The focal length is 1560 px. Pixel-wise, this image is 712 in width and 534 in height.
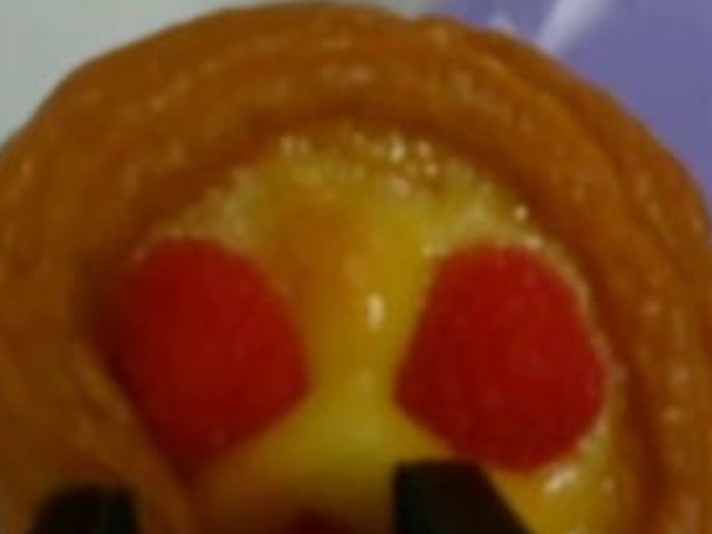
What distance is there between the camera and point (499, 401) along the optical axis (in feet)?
0.378

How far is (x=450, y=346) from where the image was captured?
0.116 meters

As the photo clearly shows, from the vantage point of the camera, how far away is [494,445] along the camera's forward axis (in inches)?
4.56

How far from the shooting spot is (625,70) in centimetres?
25.4

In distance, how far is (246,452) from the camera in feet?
0.370

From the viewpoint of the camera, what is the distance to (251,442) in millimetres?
113

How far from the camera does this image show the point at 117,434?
11.2 centimetres

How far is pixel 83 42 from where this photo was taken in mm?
253
